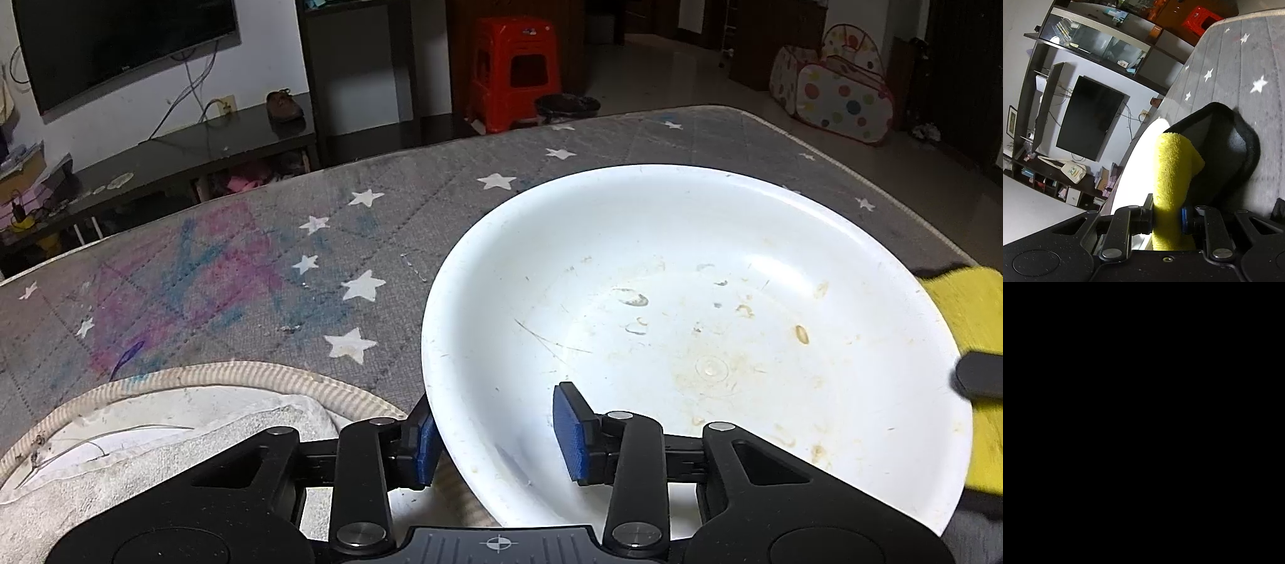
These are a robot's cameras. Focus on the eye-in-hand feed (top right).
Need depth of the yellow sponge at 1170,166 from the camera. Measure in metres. Estimated at 0.107 m.
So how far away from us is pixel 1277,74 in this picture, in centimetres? I'd estimate 13.0 cm.
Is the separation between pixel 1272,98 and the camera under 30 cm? yes
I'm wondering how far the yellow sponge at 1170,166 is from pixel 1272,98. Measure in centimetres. Looks like 10.8 cm.
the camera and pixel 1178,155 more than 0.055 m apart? yes
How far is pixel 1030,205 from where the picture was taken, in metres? 2.081 m or so.
